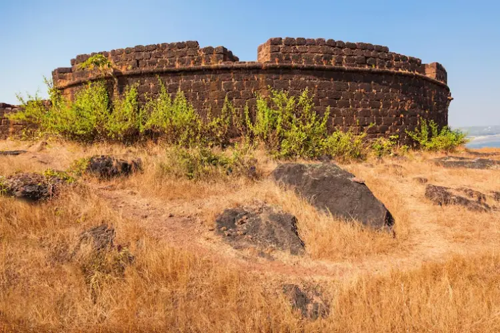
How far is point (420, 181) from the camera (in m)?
6.209
